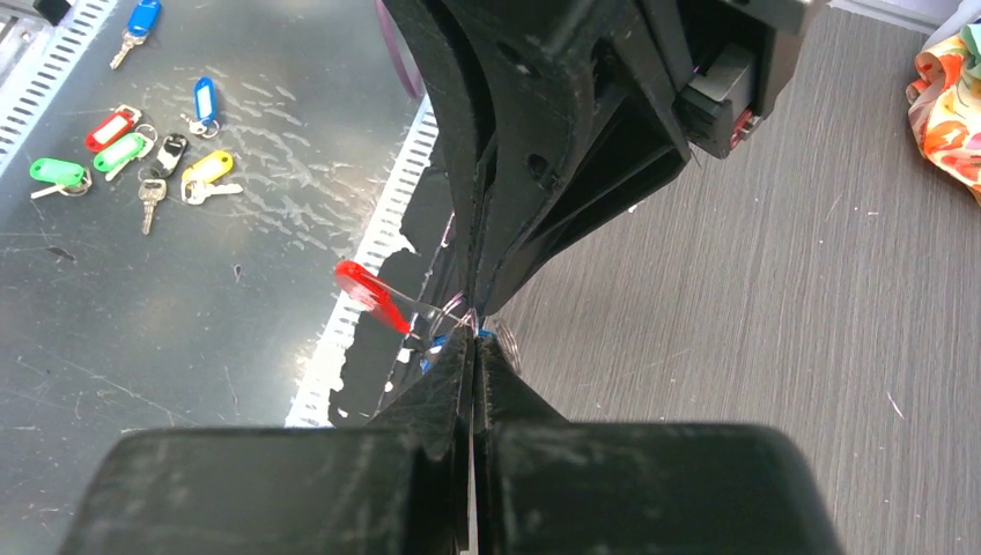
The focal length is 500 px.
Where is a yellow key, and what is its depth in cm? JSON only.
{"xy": [215, 164], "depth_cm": 46.2}
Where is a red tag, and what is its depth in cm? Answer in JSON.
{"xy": [120, 121], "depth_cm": 46.7}
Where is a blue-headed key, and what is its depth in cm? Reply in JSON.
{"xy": [138, 26], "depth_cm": 49.5}
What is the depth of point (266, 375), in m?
0.420
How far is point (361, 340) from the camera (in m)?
0.432
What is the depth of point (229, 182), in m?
0.464
